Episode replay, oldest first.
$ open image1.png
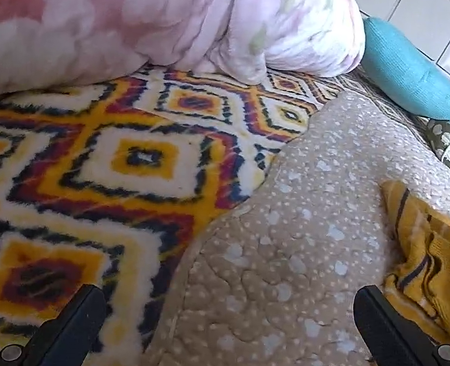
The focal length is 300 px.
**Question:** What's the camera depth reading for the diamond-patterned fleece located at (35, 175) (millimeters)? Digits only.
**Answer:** 179

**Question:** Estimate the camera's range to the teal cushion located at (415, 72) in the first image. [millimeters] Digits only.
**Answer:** 617

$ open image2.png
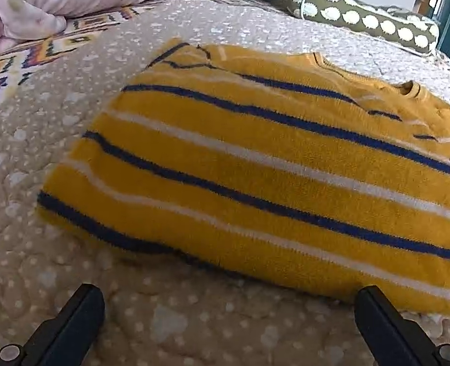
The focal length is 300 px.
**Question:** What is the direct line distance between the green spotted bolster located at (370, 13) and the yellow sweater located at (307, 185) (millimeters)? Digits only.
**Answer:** 716

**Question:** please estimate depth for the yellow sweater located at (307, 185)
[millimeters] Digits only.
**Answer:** 128

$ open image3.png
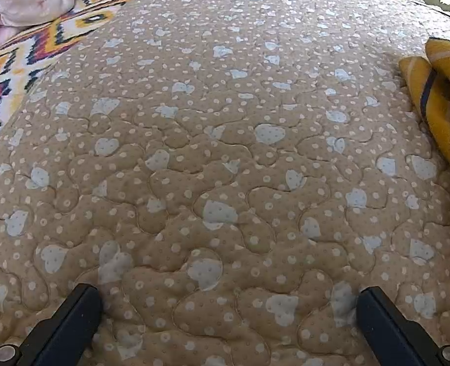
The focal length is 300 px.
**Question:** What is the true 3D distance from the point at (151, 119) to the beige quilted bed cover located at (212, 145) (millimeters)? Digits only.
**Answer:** 40

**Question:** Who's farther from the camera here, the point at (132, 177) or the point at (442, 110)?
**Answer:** point at (442, 110)

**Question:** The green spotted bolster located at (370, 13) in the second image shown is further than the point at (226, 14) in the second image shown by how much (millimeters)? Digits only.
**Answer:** 82

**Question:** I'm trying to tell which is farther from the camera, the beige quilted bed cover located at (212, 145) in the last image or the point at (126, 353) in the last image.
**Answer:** beige quilted bed cover located at (212, 145) in the last image

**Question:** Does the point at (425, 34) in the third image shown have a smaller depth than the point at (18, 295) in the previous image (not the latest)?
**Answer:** No

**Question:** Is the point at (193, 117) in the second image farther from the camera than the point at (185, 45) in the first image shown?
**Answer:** No

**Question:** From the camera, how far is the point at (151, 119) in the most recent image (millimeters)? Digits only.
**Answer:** 164

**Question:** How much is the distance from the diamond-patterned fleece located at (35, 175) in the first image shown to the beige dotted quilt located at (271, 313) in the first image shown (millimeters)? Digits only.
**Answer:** 179

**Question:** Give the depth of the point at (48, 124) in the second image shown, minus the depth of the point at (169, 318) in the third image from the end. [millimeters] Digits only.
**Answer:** 49

